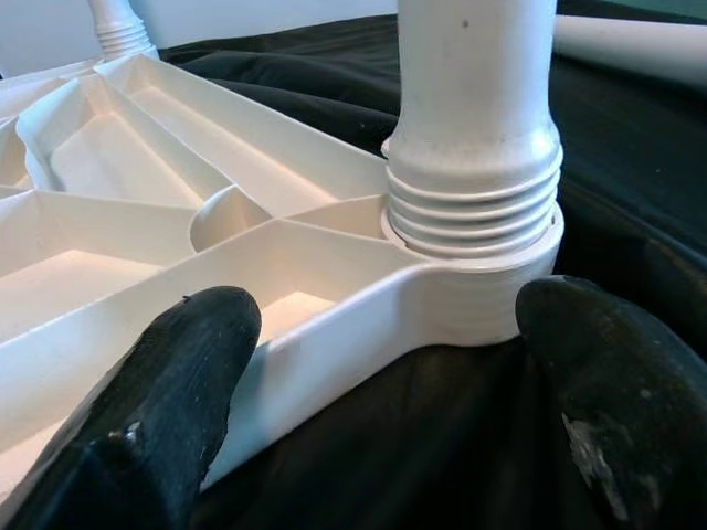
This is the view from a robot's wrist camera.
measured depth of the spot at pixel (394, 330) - 4.9in
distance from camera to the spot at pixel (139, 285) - 4.9in
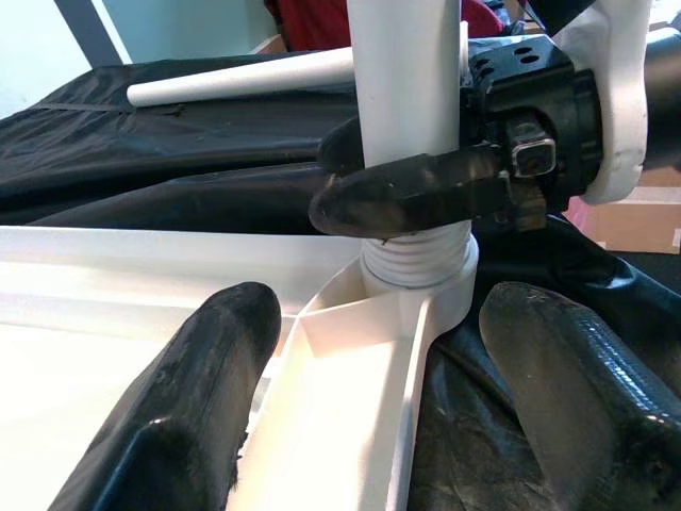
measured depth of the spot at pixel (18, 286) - 9.8in
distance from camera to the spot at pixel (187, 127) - 16.5in
